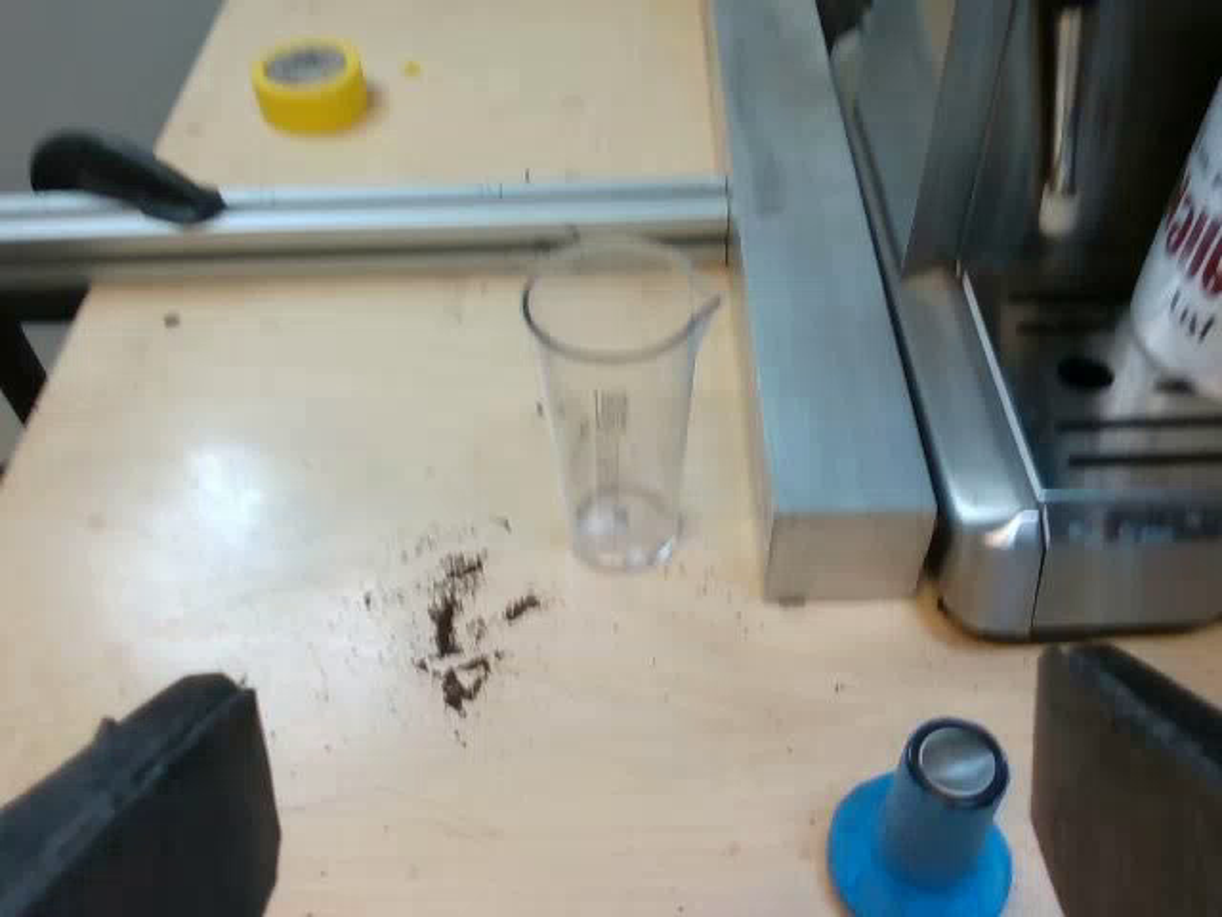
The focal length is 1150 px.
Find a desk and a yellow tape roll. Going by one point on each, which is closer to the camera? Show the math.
Desk: at (287, 497), depth ≈ 43.3 cm
Yellow tape roll: at (308, 86), depth ≈ 57.5 cm
Compare the depths: 43.3 < 57.5
Closer: desk
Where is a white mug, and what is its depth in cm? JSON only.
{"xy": [1188, 268], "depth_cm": 36.4}
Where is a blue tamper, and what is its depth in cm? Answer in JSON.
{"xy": [927, 822], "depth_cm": 28.5}
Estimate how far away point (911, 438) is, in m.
0.380
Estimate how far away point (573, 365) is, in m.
0.330
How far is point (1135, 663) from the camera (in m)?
0.107
